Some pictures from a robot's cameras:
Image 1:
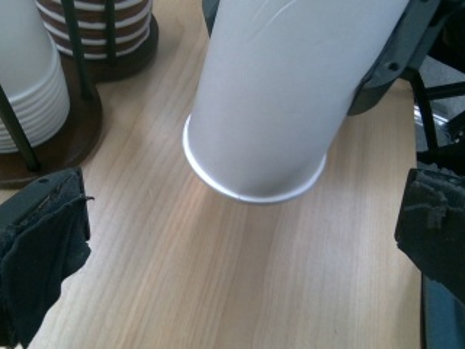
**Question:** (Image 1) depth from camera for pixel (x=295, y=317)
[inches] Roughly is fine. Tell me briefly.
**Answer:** That's 8in.

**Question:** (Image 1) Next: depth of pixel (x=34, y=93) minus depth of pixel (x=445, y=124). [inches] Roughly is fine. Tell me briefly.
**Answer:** I'd say -43in.

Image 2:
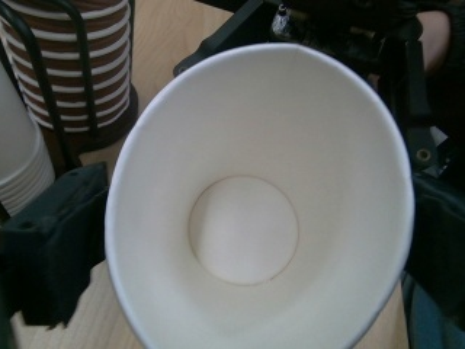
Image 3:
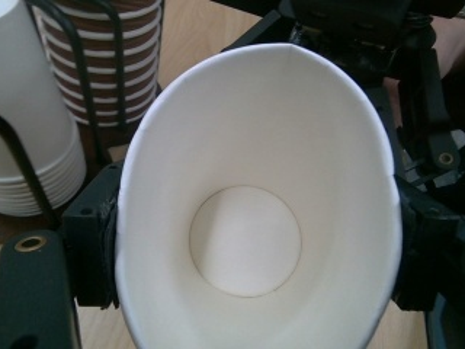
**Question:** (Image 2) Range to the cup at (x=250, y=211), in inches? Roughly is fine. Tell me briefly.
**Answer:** I'd say 5in.

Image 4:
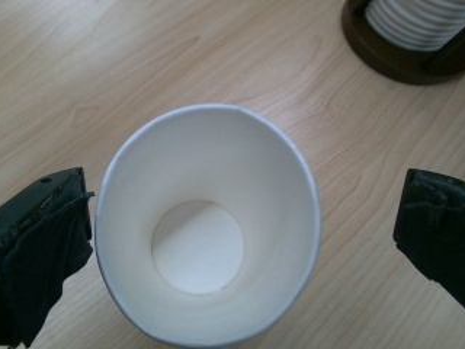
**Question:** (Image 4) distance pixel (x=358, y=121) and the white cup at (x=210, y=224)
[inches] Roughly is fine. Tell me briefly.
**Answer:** Roughly 5in in a straight line.

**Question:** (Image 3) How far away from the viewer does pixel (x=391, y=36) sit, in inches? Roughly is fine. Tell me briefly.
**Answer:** Roughly 6in from the viewpoint.

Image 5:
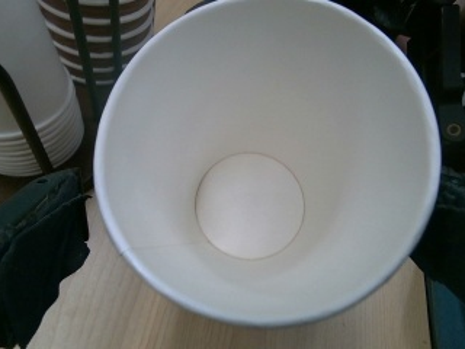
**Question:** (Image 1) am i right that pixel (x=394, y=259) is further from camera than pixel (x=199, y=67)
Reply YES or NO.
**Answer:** NO.

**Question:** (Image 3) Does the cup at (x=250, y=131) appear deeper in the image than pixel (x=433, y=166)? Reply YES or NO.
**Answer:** NO.

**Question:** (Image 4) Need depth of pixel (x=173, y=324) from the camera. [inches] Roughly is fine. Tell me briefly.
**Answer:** That's 4in.

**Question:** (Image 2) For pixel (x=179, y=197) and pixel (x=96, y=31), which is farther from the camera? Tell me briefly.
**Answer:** Pixel (x=96, y=31), it's more distant.

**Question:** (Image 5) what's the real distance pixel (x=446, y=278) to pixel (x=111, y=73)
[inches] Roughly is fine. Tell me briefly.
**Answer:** About 10in, straight-line.

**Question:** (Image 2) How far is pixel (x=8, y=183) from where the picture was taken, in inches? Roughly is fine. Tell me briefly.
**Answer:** Maybe 7in.

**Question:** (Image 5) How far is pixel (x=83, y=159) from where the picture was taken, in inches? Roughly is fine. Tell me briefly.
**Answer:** Depth: 9in.

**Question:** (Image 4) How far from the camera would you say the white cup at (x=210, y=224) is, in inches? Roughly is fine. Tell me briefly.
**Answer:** About 7in from the camera.

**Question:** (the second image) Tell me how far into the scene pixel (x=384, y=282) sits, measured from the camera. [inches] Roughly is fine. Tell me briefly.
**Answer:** Its depth is about 3in.

